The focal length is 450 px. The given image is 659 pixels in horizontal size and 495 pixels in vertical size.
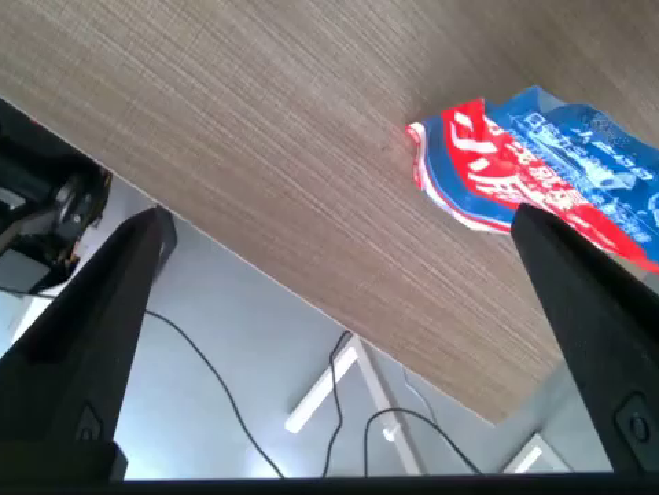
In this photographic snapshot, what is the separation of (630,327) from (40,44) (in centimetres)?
29.8

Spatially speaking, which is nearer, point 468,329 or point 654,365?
point 654,365

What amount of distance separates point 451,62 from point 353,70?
64 millimetres

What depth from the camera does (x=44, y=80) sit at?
246 mm

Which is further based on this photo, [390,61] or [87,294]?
[390,61]

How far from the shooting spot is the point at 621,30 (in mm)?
308

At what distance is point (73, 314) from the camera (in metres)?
0.084

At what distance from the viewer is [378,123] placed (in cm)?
29.6

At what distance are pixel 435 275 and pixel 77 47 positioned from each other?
0.278 meters

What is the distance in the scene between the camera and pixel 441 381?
0.371m

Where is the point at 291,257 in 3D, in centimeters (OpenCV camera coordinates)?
(-2.7, 0.7, 31.5)

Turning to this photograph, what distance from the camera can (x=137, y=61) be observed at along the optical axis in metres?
0.255

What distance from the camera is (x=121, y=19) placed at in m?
0.249

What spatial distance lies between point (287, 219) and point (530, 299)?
207 mm

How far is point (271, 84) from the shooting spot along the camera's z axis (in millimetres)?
275

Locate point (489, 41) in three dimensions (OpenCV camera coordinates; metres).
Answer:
(0.102, -0.132, 0.294)

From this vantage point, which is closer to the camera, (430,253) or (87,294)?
(87,294)

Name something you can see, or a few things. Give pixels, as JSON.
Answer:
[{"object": "red-and-blue snack packet", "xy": [589, 165]}]
